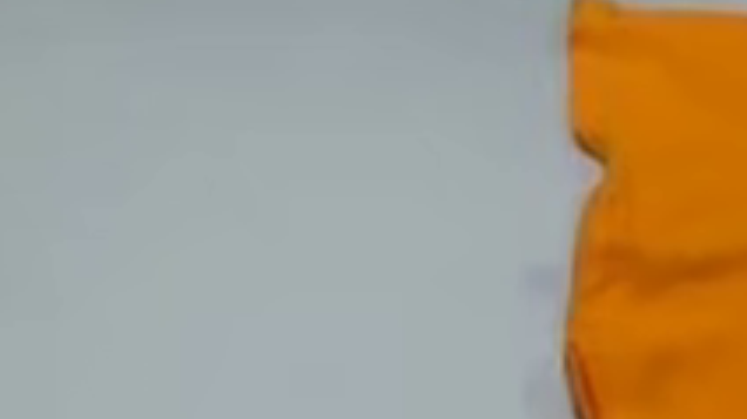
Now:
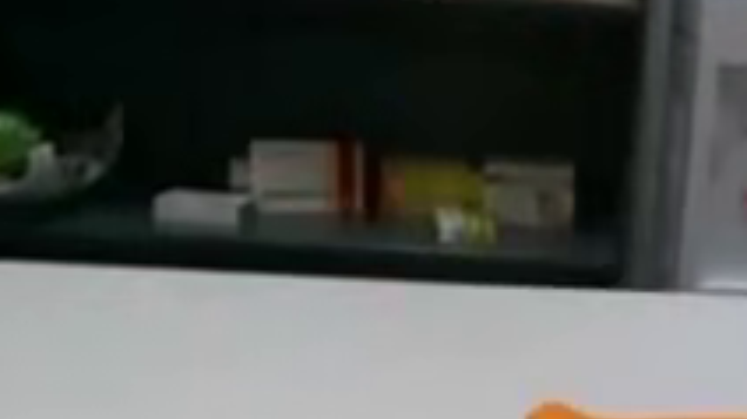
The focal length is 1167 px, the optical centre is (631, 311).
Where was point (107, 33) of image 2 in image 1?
out of view
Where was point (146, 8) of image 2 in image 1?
out of view
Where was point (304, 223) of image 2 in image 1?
out of view
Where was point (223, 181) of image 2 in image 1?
out of view
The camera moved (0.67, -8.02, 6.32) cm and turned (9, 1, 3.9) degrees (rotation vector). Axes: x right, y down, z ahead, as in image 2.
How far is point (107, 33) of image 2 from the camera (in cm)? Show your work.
Match in image 1: out of view, so can't triangulate
Depth by eye ≈ 183.3 cm
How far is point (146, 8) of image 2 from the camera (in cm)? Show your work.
Match in image 1: out of view, so can't triangulate
Depth by eye ≈ 182.5 cm
